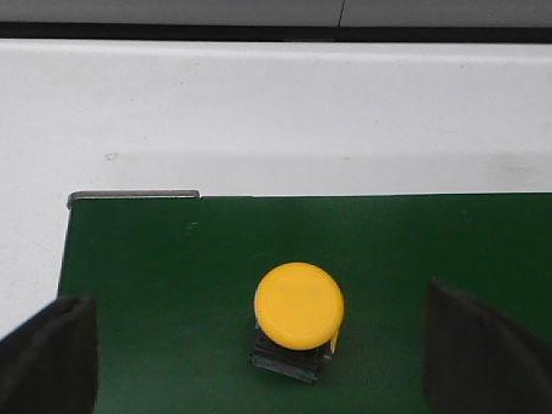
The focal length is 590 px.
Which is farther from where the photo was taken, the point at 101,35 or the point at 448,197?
the point at 101,35

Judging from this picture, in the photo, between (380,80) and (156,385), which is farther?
(380,80)

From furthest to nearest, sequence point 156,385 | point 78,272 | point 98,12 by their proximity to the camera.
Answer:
point 98,12 > point 78,272 > point 156,385

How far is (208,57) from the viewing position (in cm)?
50.1

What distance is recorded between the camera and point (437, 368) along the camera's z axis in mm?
114

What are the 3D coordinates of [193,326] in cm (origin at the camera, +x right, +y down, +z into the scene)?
(-4.5, 6.5, 32.4)

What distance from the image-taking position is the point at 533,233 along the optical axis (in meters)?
0.357

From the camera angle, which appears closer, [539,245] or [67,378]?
[67,378]

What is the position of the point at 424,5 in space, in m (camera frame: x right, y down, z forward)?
(0.121, -0.164, 0.488)

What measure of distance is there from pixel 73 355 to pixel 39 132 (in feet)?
1.302

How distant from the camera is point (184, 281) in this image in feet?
1.101

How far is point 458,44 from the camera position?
516mm

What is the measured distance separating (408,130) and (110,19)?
10.46 inches

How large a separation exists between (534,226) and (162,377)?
0.755ft

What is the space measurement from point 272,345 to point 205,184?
17.6 cm

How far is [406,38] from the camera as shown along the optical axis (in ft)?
1.696

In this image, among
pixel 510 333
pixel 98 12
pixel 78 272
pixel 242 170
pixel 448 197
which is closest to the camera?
pixel 510 333

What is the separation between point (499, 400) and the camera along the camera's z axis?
0.091 meters

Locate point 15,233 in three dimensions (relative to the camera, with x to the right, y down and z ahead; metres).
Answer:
(-0.185, 0.018, 0.419)

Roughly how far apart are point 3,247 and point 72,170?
0.074 m

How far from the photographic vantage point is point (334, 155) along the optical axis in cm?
45.9

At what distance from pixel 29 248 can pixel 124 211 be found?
0.343ft

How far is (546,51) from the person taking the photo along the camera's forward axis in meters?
0.515
